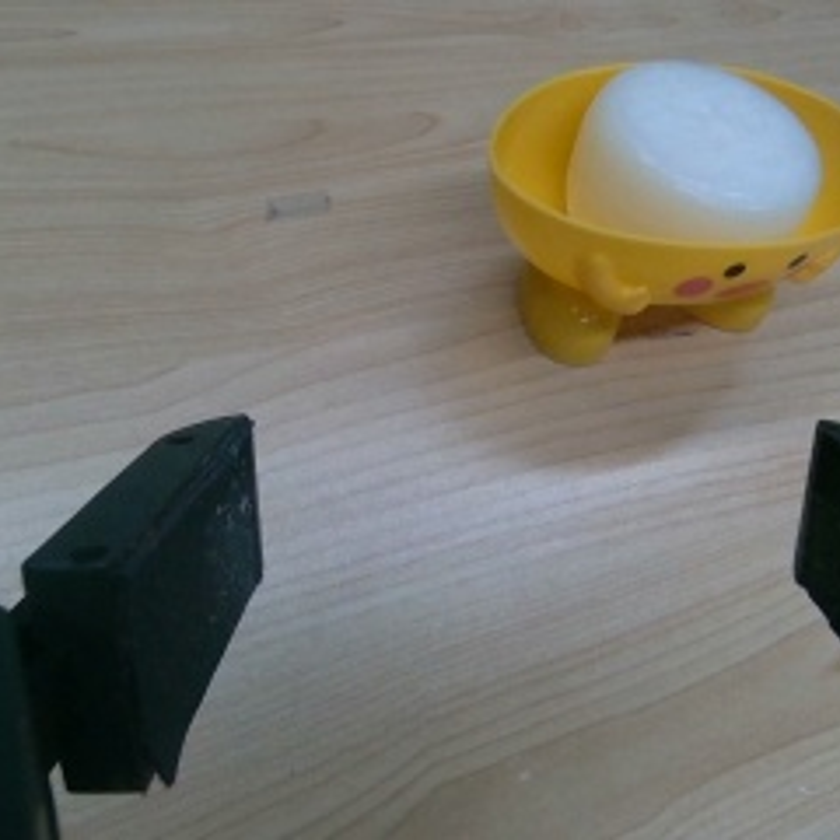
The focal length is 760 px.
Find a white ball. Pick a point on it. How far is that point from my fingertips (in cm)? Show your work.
Where the fingertips would meet: at (520, 471), depth ≈ 11.4 cm
White ball: at (694, 166), depth ≈ 19.0 cm
Ahead = object depth - fingertip depth = 19.0 - 11.4 = 7.6 cm
Right of the fingertips ≈ 5.0 cm
Down from the fingertips ≈ -7.1 cm
Total distance = √(ahead² + right² + down²) = √(7.6² + 5.0² + (-7.1)²) = 11.5 cm
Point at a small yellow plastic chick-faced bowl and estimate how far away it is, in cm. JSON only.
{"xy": [607, 271], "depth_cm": 19.0}
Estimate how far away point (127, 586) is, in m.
0.065
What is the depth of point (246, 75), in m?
0.275
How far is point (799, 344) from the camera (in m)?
0.254
